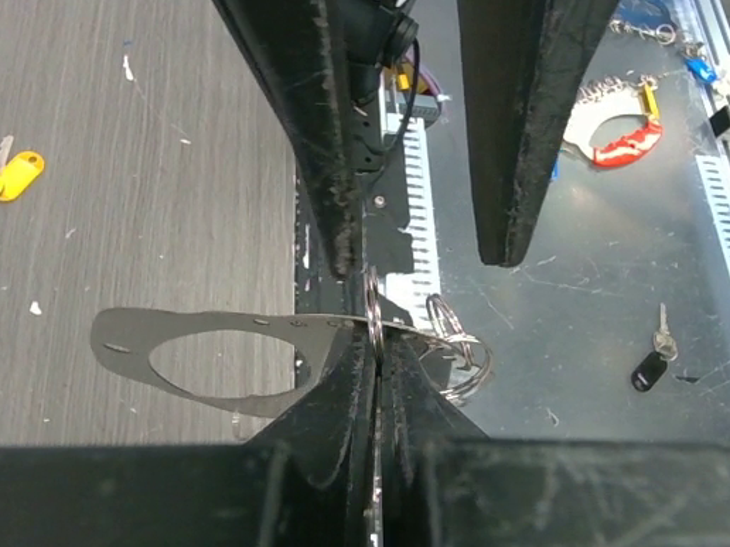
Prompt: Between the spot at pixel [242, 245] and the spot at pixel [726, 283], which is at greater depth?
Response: the spot at pixel [726, 283]

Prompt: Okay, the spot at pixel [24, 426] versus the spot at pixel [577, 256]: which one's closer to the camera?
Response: the spot at pixel [24, 426]

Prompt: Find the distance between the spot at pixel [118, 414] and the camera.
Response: roughly 440 millimetres

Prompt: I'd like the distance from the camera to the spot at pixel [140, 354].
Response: roughly 460 millimetres

